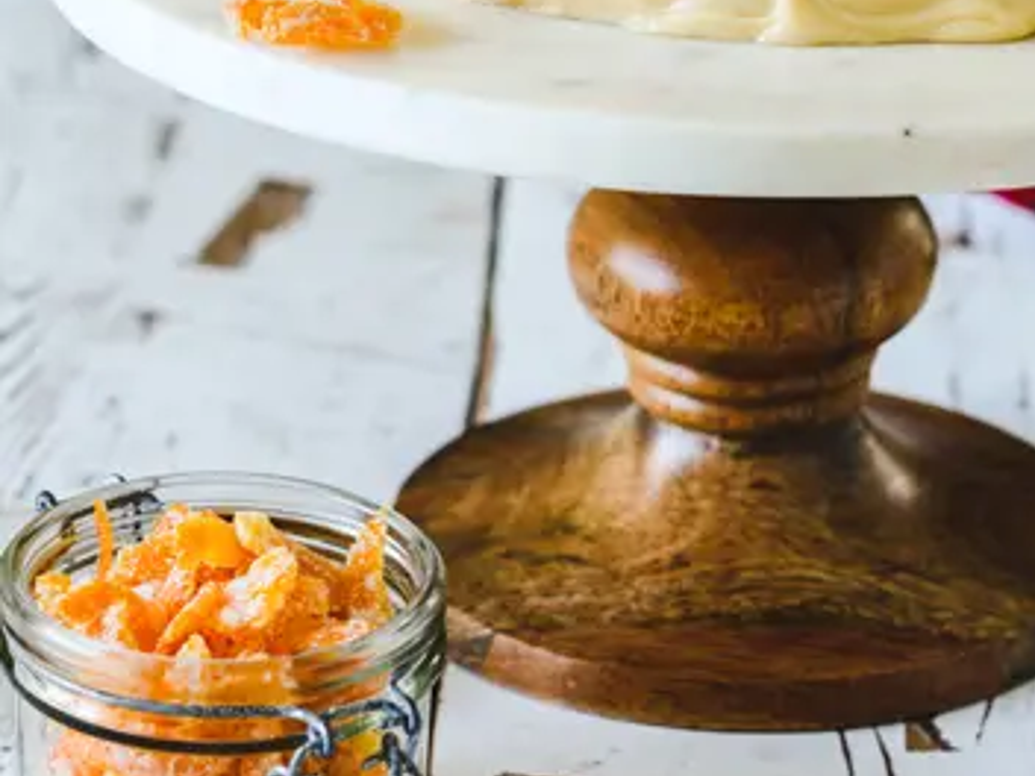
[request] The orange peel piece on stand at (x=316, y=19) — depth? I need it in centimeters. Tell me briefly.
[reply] The depth is 87.7 cm.
